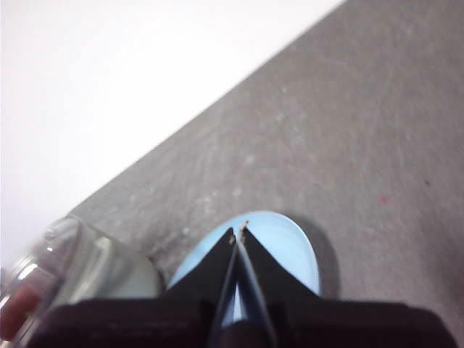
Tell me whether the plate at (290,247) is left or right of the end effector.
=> Easy: right.
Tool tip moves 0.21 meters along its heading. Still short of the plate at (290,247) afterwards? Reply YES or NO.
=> NO
